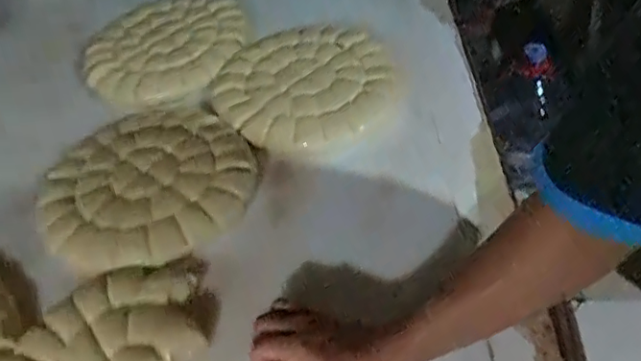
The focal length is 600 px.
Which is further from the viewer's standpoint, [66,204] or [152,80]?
[152,80]

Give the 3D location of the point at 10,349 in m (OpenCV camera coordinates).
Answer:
(-0.311, 0.170, 0.605)

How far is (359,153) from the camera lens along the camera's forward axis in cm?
79.1

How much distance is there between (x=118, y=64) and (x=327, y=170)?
358mm

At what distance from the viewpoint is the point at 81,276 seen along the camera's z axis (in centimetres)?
67.9

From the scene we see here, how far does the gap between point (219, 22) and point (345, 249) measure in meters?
0.41

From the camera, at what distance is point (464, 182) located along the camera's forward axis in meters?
0.85

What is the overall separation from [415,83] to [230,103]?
0.26m

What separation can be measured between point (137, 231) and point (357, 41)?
437 mm

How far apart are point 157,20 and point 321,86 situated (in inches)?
10.65

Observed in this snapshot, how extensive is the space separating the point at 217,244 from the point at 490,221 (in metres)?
0.32

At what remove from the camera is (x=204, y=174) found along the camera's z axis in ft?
2.40

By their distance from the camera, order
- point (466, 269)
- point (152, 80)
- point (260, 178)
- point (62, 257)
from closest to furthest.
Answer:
point (466, 269) → point (62, 257) → point (260, 178) → point (152, 80)

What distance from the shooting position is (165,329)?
23.56 inches

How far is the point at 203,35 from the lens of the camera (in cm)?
92.0

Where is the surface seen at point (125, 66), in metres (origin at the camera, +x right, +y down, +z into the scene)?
(-0.280, -0.163, 0.864)

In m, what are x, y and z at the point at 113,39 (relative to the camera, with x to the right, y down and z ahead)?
(-0.295, -0.200, 0.861)

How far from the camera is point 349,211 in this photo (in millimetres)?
791

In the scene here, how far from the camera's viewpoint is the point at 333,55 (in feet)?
2.90

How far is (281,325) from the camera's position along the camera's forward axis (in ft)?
1.84

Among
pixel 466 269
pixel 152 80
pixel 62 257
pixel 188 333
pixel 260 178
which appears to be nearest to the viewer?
pixel 466 269

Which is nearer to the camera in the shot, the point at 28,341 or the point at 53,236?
the point at 28,341

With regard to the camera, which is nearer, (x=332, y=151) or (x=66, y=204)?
(x=66, y=204)
